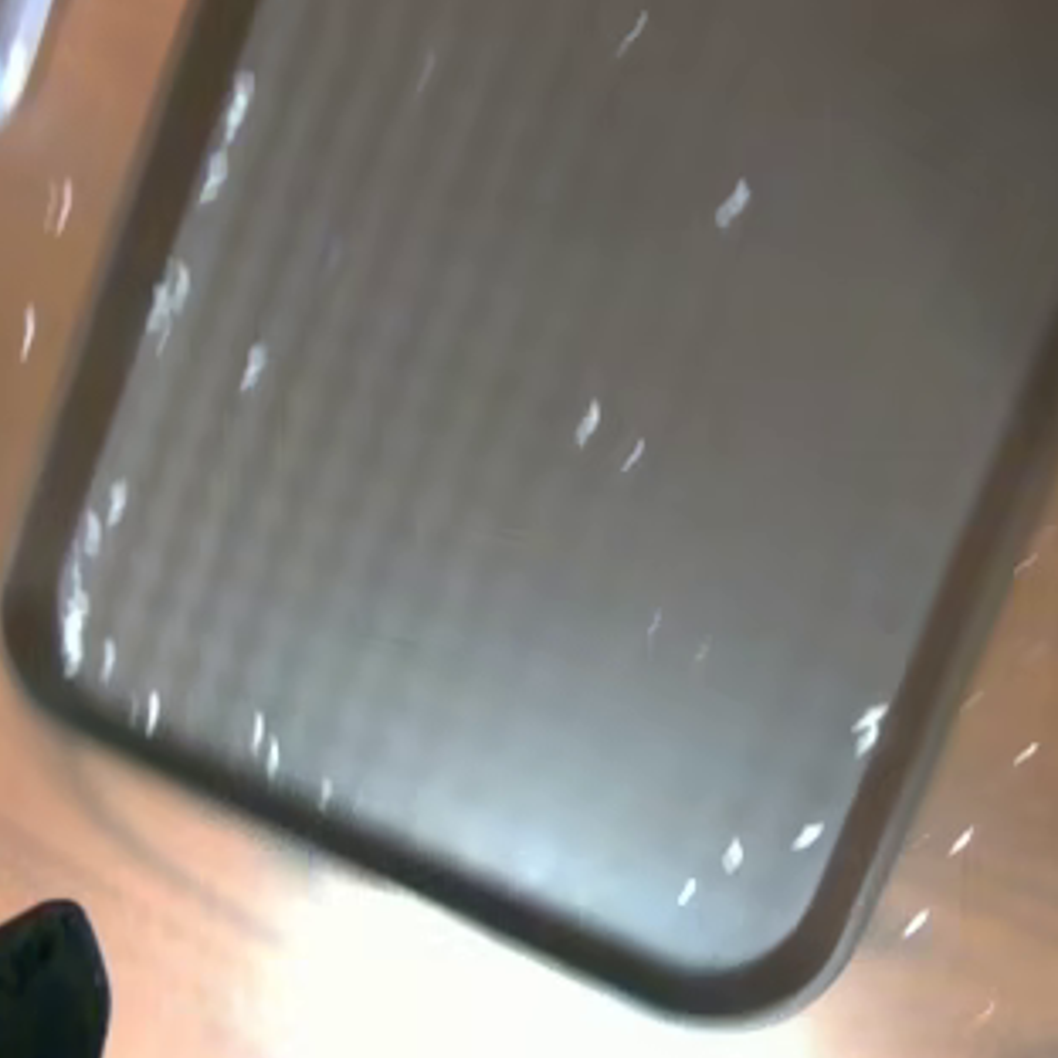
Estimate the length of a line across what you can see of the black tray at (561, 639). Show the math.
Actual span ≈ 30.8 cm
Opposite edges: (143, 169), (1026, 528)
Span in pixels = √((1026 − 143)² + (528 − 169)²) = 953 px
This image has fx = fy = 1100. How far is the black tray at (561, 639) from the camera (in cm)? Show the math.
Depth = focal length × actual span / span in pixels = 1100 × 30.8 / 953 = 35.6 cm
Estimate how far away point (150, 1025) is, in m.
0.371
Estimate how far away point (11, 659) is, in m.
0.374
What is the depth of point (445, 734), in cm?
34.9
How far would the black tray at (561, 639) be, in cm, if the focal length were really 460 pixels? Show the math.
Depth = focal length × actual span / span in pixels = 460 × 30.8 / 953 = 14.9 cm
